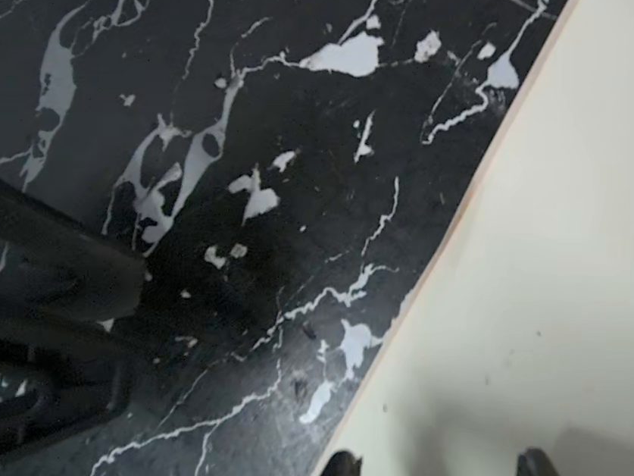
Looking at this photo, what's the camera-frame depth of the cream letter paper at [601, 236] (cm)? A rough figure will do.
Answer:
Approximately 10 centimeters
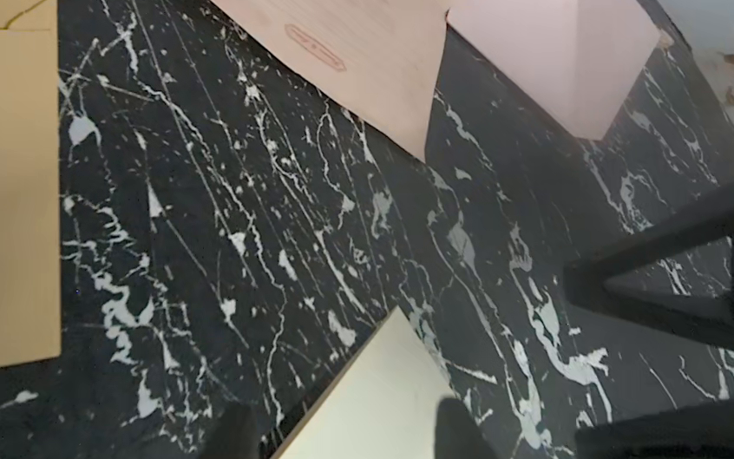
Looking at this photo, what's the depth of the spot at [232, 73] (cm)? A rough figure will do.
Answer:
Approximately 23 centimeters
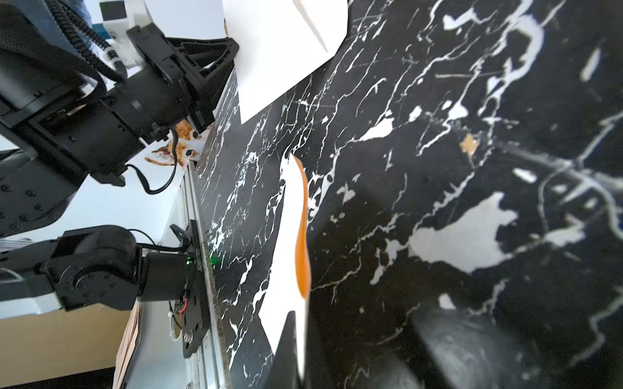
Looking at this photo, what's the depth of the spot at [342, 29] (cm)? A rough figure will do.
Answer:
Approximately 18 centimeters
